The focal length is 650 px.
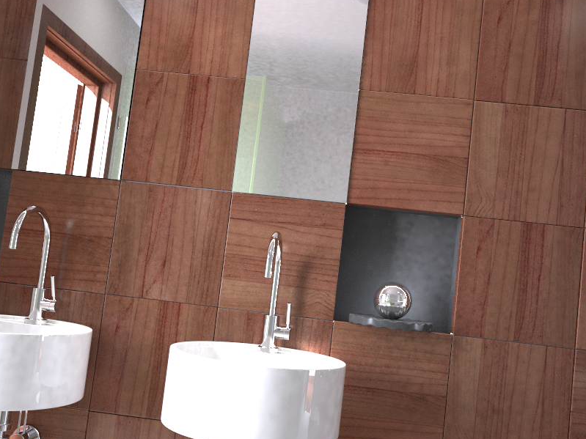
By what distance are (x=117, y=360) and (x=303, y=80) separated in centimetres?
92

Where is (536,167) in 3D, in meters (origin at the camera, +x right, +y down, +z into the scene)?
(0.65, -0.14, 1.73)

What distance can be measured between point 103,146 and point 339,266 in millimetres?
740

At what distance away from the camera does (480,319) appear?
1701mm

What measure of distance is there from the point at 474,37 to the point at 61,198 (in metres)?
1.23

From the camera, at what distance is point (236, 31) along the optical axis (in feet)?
6.04

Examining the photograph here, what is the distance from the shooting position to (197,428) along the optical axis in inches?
53.1

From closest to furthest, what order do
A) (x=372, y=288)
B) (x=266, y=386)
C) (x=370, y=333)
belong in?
(x=266, y=386)
(x=370, y=333)
(x=372, y=288)

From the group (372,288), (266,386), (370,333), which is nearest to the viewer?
(266,386)

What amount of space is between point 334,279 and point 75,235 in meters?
0.73

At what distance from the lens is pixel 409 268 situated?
185 cm

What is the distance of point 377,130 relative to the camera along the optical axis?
178 cm

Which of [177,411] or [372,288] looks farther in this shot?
[372,288]

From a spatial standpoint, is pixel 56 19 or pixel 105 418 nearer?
pixel 105 418

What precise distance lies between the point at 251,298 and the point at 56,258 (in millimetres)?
558

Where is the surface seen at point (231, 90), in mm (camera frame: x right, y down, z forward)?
(-172, -360, 1825)

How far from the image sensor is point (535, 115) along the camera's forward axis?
174 centimetres

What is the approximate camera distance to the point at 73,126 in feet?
6.08

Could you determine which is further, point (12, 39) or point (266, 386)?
point (12, 39)

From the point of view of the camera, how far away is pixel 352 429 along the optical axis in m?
1.70

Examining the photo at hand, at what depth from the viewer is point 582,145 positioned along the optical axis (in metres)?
1.72

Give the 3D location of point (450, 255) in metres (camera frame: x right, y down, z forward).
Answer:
(0.45, 0.10, 1.84)

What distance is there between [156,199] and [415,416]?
35.9 inches
